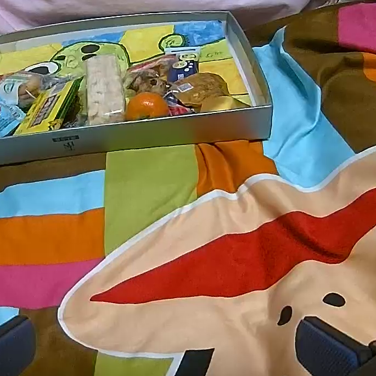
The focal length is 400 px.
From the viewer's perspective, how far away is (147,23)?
51.5 cm

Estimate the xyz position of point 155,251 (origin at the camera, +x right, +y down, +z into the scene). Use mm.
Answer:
(-24, 47, 301)

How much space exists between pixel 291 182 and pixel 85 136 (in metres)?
0.175

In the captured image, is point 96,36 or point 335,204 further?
point 96,36

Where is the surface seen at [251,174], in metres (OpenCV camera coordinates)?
(0.051, -0.011, 0.327)

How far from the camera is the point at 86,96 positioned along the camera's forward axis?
1.227 ft

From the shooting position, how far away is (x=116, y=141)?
344 mm

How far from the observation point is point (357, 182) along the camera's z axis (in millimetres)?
298

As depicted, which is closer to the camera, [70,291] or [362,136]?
[70,291]

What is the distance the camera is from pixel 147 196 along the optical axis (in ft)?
1.054

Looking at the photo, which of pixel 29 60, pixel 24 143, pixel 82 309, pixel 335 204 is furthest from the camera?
pixel 29 60

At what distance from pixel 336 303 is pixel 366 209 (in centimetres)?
8.4

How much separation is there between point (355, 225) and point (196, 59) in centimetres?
26.2

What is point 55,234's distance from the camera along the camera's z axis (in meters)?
0.303

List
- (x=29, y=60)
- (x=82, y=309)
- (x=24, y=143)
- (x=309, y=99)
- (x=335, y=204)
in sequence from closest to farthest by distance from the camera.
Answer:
1. (x=82, y=309)
2. (x=335, y=204)
3. (x=24, y=143)
4. (x=309, y=99)
5. (x=29, y=60)

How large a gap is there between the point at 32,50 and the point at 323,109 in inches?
15.12

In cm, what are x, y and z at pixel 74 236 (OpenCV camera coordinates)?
(-8.7, 3.7, 30.4)

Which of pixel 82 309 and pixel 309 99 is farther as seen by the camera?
pixel 309 99

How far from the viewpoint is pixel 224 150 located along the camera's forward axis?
35.2 cm

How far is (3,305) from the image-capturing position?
26.6cm

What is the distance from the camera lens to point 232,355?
0.228m

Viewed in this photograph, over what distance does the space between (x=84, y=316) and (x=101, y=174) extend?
0.407 feet

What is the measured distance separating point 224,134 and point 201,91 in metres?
0.061
